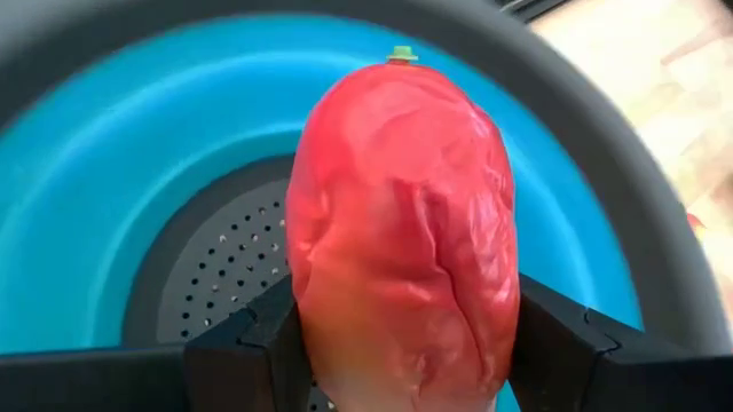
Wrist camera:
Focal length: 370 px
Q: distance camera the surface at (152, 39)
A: Approx. 9.6 centimeters.
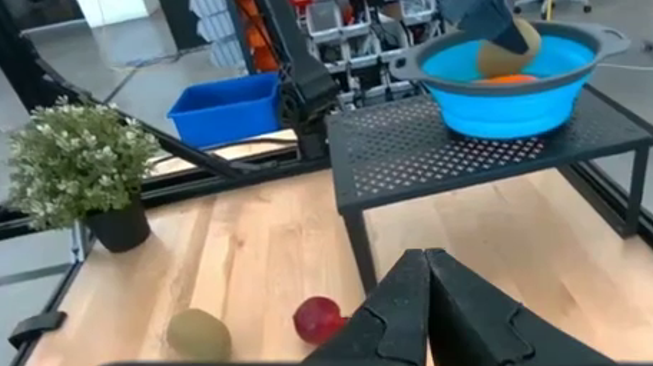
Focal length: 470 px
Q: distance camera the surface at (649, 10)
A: Approx. 336.1 centimeters.
